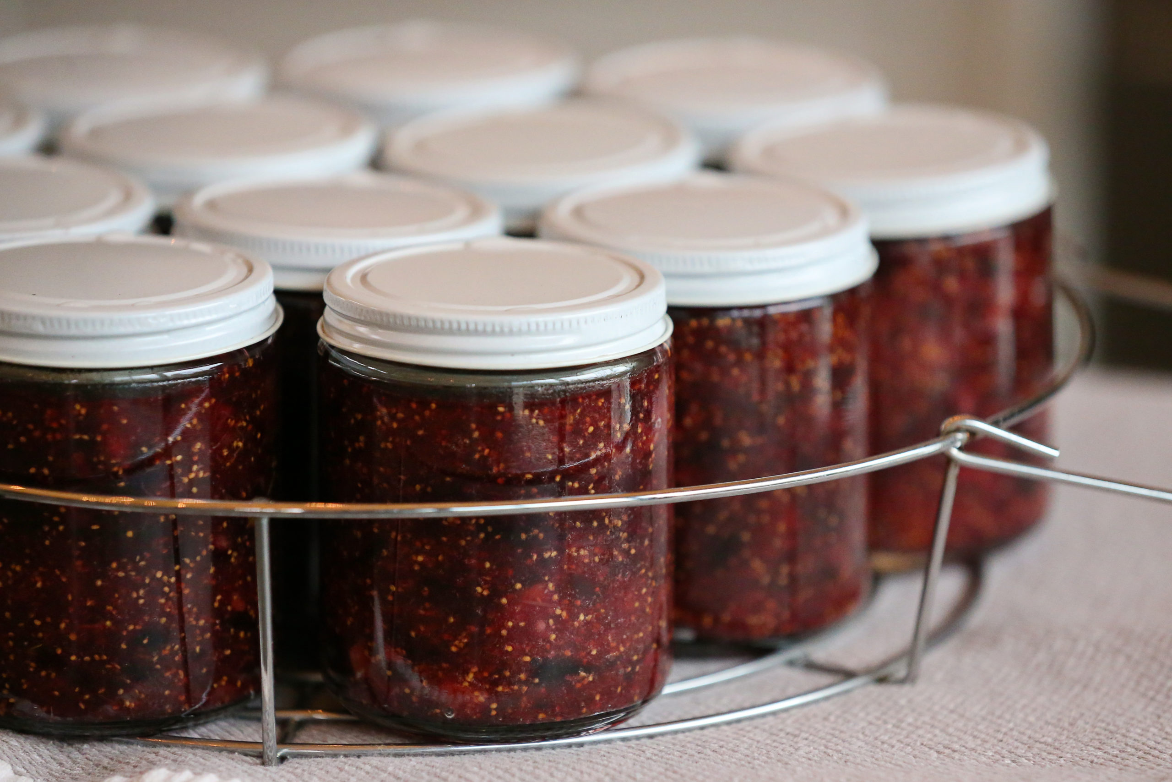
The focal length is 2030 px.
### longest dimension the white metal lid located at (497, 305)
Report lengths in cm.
7.0 cm

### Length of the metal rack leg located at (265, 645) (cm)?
5.2 cm

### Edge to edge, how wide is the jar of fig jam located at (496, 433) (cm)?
7.2 cm

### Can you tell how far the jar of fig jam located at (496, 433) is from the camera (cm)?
41.1 cm

